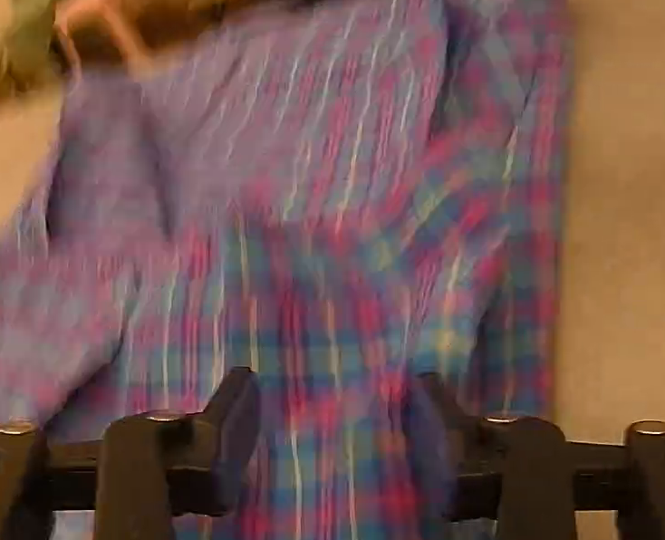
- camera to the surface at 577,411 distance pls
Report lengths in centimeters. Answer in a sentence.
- The surface at 577,411 is at a depth of 19.7 centimeters.
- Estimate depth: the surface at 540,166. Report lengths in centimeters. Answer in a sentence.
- From where the picture was taken, the surface at 540,166 is about 24.9 centimeters away.
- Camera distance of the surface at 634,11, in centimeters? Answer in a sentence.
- The surface at 634,11 has a depth from the camera of 32.4 centimeters.
